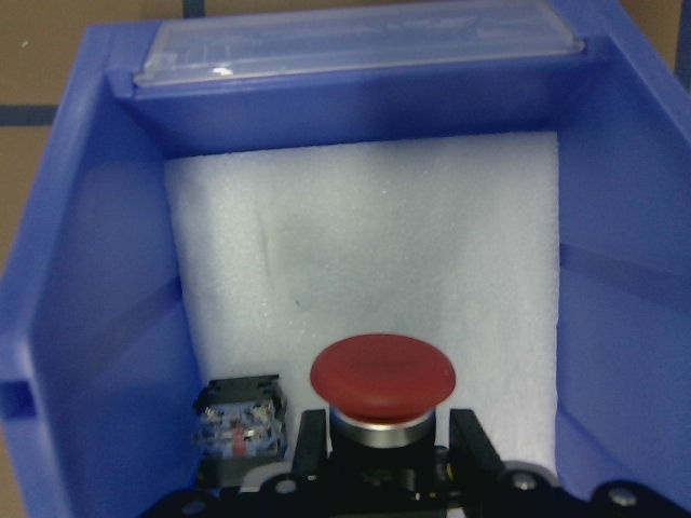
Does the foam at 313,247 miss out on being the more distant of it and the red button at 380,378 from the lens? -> No
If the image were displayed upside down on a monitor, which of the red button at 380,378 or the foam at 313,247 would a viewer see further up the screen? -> The red button
